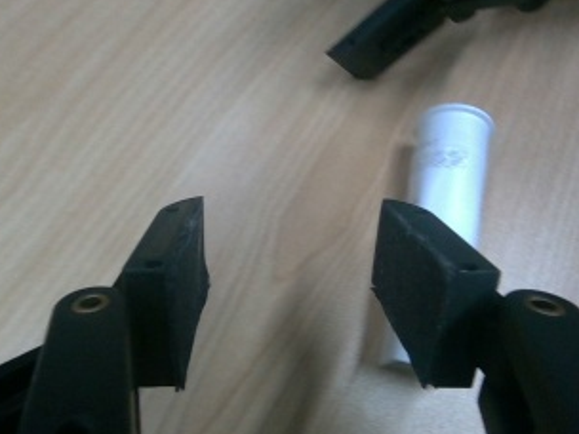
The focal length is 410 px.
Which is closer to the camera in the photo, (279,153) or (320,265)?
(320,265)

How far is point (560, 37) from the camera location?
200 mm

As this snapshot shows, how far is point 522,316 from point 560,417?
2.0 cm

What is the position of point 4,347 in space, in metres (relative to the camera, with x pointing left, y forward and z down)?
(0.094, 0.128, 0.043)

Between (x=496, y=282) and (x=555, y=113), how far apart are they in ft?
0.45

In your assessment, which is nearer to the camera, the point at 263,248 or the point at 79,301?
the point at 79,301

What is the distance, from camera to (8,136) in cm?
16.6

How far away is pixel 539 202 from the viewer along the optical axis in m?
0.16

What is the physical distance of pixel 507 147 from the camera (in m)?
0.17

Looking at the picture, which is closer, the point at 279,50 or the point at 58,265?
the point at 58,265

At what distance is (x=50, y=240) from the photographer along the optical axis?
0.477ft

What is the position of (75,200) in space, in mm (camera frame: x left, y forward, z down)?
(83, 153, -6)

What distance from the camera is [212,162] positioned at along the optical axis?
0.536 feet

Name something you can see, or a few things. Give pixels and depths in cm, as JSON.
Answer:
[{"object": "smooth white tube", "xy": [448, 172], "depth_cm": 13.9}]

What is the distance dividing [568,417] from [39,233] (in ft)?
0.52

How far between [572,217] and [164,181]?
0.15 m

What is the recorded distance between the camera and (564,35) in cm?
20.1

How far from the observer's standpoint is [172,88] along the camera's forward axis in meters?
0.18
